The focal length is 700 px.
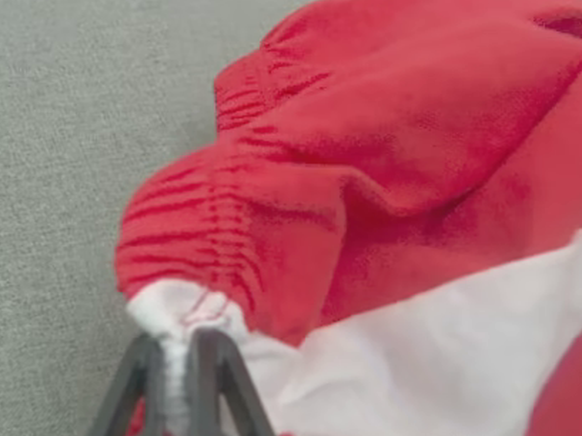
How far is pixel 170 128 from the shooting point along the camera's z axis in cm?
24.8

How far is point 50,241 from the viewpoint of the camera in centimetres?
20.0

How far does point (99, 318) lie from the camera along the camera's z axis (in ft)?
0.608

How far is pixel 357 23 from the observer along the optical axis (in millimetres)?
190

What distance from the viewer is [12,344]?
173 mm

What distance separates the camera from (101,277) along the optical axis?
0.195 meters

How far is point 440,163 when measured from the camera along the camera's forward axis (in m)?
0.147

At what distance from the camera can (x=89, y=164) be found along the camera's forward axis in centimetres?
22.7

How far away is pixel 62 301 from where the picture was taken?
7.32 inches
